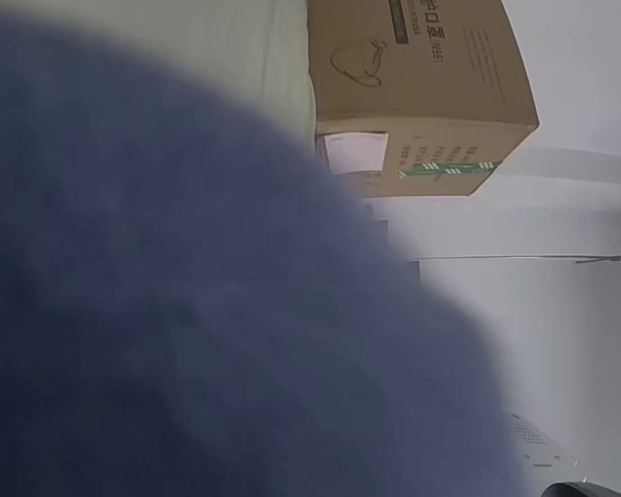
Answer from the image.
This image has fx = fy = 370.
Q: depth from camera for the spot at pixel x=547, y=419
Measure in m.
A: 2.82 meters
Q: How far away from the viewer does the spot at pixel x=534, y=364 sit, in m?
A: 3.02 meters
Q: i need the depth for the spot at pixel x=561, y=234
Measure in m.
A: 2.97 meters
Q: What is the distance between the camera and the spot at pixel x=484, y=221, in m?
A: 3.11 meters
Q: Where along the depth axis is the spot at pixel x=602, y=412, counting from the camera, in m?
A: 2.61 meters
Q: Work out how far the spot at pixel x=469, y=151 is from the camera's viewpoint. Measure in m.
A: 0.84 meters
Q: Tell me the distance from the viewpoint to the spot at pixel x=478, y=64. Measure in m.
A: 0.72 meters
